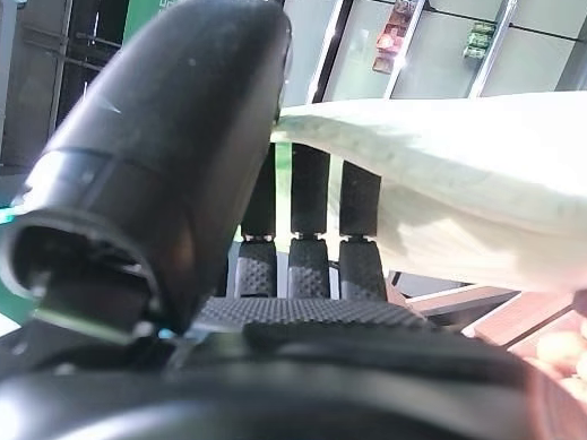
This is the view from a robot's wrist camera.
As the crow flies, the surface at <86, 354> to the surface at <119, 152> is 0.031 meters.
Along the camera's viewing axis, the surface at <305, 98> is 2.196 meters out.
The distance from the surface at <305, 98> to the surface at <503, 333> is 1.849 meters.
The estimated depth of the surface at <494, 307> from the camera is 0.703 meters.
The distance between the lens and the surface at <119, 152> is 0.053 meters.
